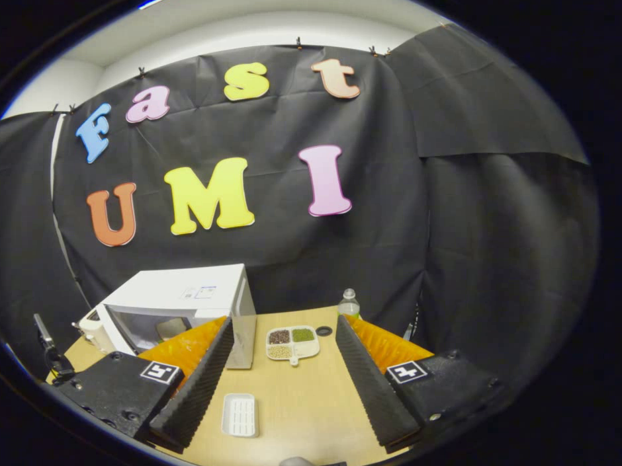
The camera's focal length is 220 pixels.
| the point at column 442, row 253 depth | 0.822 metres. |
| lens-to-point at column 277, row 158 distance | 0.764 metres. |
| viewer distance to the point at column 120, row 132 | 0.551 metres. |
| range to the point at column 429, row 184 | 0.821 metres. |
